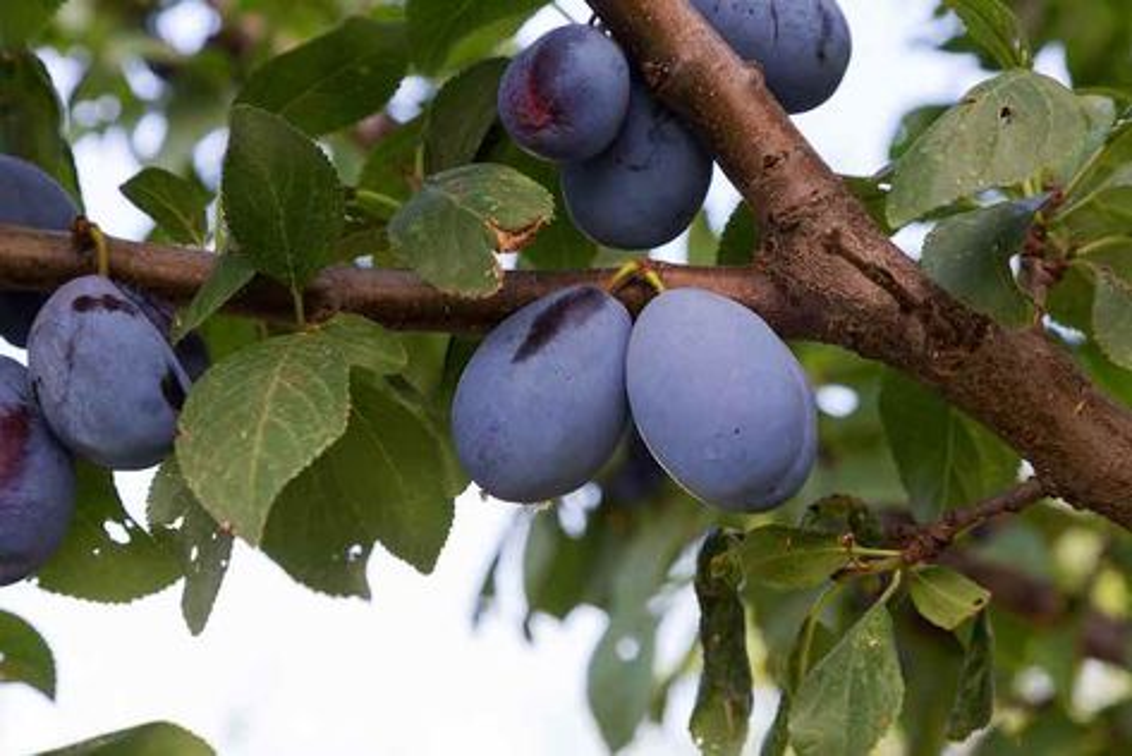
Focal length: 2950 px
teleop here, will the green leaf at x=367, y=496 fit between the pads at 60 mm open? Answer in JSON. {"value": true}
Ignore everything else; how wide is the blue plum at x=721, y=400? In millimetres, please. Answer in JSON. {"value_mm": 30}
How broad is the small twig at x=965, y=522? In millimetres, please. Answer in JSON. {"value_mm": 4}
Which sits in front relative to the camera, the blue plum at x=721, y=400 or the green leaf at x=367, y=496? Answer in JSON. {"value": "blue plum"}
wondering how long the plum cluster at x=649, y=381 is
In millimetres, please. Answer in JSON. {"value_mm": 64}
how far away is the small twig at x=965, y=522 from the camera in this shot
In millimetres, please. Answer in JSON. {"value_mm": 586}
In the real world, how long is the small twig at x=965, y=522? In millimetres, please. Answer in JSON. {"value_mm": 31}
